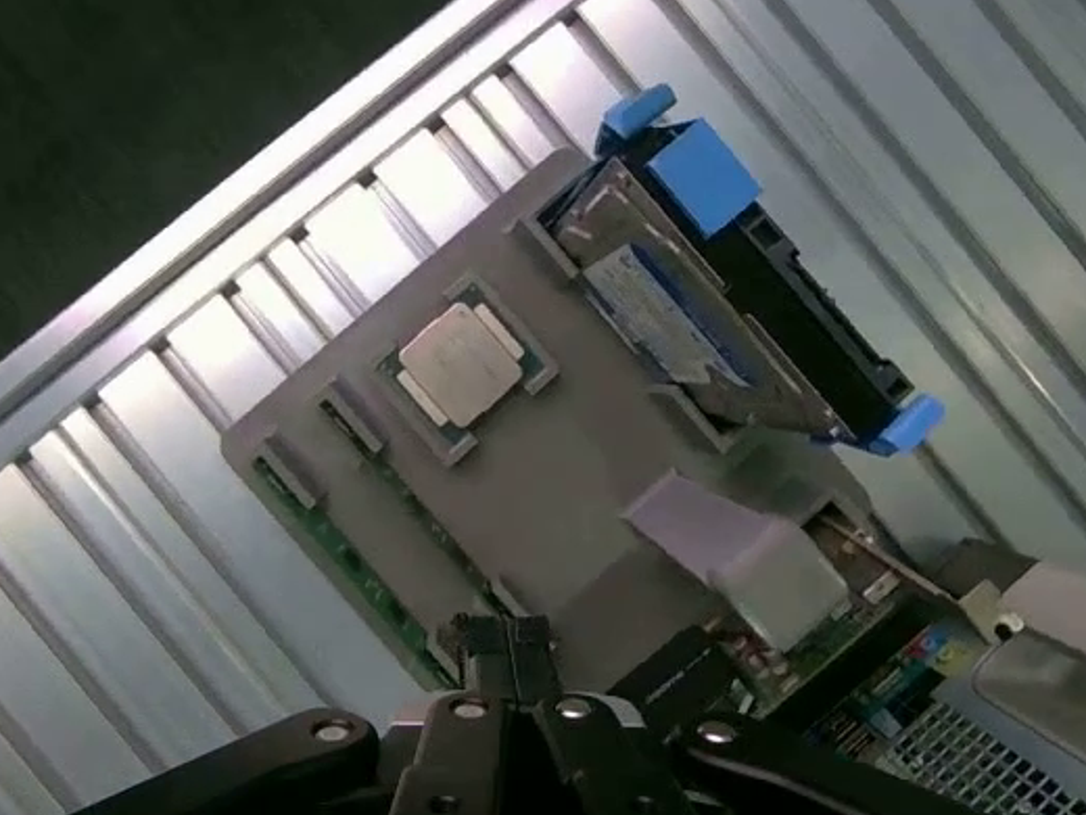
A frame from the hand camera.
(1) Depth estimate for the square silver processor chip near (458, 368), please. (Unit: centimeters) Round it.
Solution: ~35 centimeters
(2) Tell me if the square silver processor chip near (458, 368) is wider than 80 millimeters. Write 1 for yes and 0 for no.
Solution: 0
